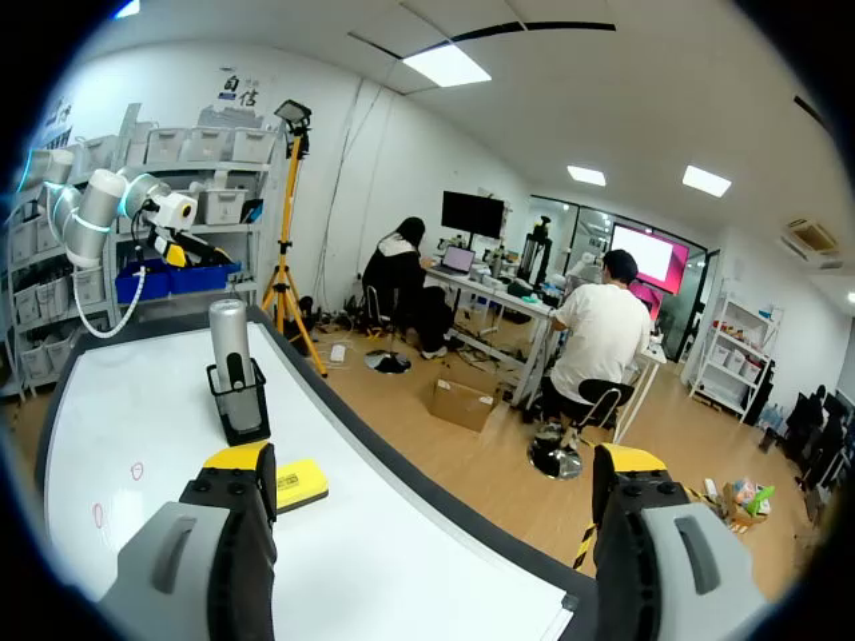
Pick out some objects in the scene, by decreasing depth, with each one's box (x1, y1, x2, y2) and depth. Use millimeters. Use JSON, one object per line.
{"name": "black monitor", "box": [441, 191, 504, 239], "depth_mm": 2384}
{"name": "laptop", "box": [434, 246, 476, 275], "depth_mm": 2327}
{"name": "black stool", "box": [365, 286, 411, 374], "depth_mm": 2164}
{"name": "yellow tripod", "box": [262, 134, 327, 378], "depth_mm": 1762}
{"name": "cardboard box", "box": [430, 357, 498, 433], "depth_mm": 1570}
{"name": "black stool", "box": [528, 379, 633, 479], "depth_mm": 1415}
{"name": "black wire mesh holder", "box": [206, 358, 270, 446], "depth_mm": 298}
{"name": "silver cylindrical bottle", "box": [208, 299, 262, 431], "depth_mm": 271}
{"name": "yellow whiteboard eraser", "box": [277, 459, 329, 514], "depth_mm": 260}

